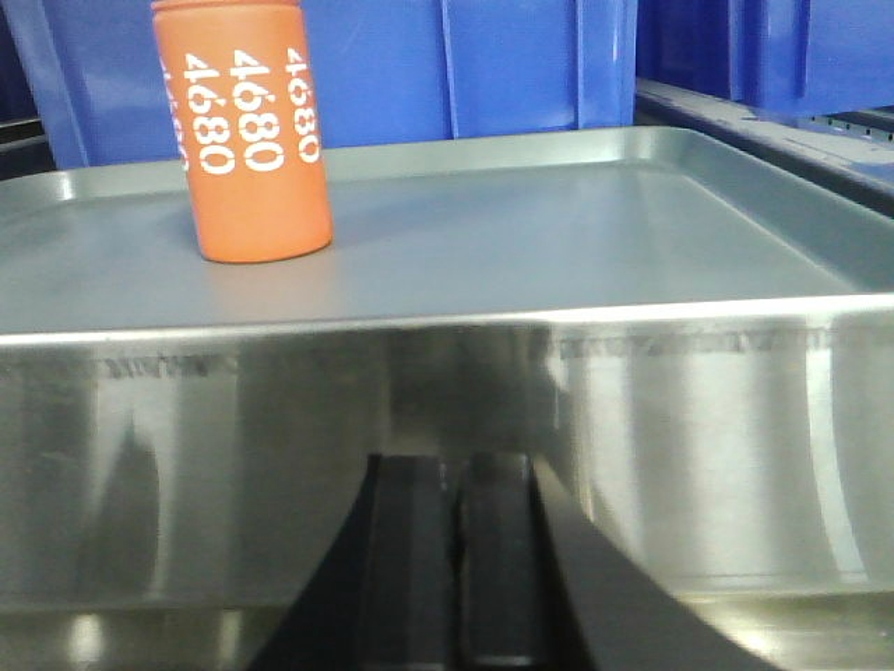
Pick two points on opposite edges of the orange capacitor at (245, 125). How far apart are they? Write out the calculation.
Actual span ≈ 4.4 cm
Endpoints: (178, 136), (316, 114)
Apparent span = sqrt((316 - 178)^2 + (136 - 114)^2) = 140 px
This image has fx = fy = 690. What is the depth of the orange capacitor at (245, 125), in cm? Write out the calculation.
Depth = focal length * actual span / apparent span = 690 * 4.4 / 140 = 21.7 cm
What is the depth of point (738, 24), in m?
0.482
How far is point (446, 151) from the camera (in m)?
0.372
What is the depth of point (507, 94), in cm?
36.8
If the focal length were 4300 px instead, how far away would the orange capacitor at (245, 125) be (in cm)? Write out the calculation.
Depth = focal length * actual span / apparent span = 4300 * 4.4 / 140 = 135.1 cm
